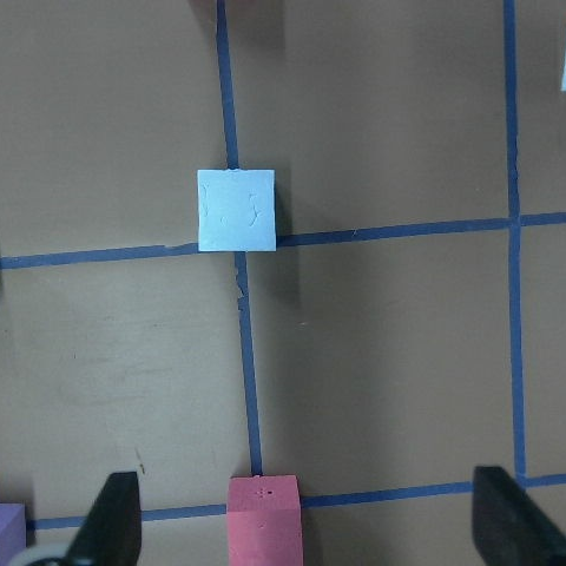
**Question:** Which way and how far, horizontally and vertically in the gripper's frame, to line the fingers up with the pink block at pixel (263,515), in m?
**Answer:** 0.012 meters to the left, then 0.157 meters down

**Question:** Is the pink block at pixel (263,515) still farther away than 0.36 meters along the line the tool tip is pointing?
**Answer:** no

